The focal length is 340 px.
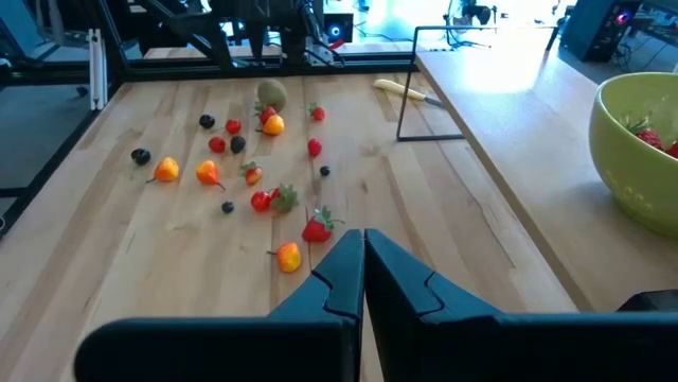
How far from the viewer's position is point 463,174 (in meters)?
0.505

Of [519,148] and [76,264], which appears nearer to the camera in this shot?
[519,148]

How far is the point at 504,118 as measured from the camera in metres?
0.346

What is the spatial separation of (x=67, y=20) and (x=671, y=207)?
0.911m

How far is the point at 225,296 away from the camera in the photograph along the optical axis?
354 mm

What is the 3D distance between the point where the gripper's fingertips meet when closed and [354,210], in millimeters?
340

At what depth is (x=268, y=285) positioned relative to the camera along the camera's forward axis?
0.364 m

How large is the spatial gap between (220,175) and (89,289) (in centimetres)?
20.8

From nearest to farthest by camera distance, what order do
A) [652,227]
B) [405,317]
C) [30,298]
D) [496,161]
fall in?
[405,317] < [652,227] < [496,161] < [30,298]

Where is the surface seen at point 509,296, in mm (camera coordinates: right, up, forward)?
(183, -110, 359)

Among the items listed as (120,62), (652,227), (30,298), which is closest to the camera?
(652,227)

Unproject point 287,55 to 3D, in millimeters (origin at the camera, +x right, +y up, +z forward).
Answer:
(-98, 284, 721)

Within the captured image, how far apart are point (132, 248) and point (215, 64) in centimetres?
47.4

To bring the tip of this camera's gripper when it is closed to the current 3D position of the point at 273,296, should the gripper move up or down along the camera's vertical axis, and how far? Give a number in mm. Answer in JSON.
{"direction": "down", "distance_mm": 90}

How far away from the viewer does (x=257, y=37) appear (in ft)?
1.814

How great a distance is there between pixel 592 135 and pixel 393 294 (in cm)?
23.5

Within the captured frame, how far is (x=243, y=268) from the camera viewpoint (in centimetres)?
37.9

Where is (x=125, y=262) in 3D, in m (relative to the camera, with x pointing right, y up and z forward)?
(-0.234, -0.080, 0.383)

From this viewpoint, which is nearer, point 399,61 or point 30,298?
point 30,298

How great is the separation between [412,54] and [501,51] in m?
0.125

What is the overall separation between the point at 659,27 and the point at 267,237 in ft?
12.425

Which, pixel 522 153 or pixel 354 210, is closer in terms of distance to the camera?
pixel 522 153

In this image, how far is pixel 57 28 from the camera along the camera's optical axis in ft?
2.150

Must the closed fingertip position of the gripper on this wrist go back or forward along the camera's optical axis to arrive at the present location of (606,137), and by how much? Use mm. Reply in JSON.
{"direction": "forward", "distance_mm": 108}

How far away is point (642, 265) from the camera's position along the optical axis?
0.703ft

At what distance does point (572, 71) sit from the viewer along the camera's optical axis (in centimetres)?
43.4

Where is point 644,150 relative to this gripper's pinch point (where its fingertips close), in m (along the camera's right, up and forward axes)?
(0.168, 0.042, 0.087)
